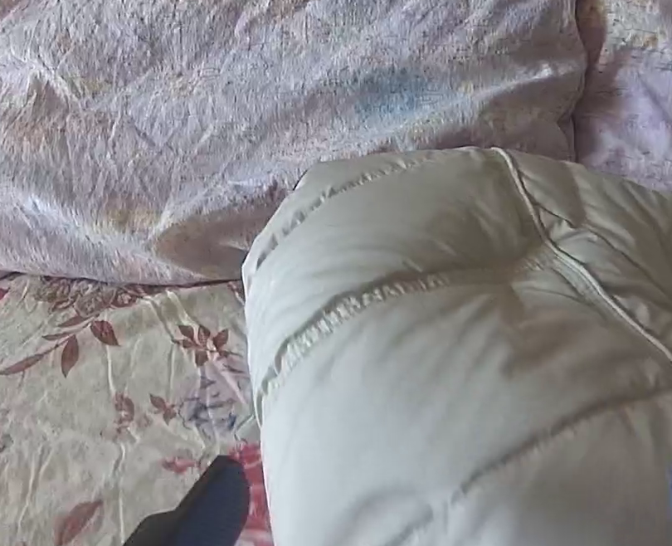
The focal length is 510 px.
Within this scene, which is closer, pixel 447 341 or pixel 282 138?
pixel 447 341

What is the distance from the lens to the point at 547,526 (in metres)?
0.107

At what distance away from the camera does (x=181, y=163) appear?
0.373 m

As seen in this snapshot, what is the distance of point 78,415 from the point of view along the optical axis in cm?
28.5

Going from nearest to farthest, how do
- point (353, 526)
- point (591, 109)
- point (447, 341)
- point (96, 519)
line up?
point (353, 526), point (447, 341), point (96, 519), point (591, 109)

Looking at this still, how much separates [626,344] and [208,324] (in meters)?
0.272

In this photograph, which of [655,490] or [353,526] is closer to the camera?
[655,490]

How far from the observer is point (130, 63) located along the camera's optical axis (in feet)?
1.223

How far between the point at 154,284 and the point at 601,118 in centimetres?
38.1

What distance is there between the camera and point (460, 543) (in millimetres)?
115

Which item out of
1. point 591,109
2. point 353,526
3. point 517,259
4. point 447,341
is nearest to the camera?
point 353,526

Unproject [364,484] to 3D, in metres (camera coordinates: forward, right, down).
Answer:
(0.141, 0.007, 0.062)

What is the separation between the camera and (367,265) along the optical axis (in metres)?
0.200

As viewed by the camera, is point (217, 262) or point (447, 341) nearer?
point (447, 341)

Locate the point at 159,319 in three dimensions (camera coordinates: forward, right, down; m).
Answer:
(0.355, -0.130, 0.031)

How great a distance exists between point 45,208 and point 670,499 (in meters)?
0.444

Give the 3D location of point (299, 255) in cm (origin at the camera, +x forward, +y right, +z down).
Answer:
(22.2, -1.6, -0.7)

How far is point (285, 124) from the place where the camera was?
14.16 inches

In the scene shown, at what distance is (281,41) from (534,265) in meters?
0.266

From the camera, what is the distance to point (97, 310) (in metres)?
0.374

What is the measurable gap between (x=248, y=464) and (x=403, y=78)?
267 mm

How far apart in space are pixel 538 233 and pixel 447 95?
16.9cm

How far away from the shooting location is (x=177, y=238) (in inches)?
14.16
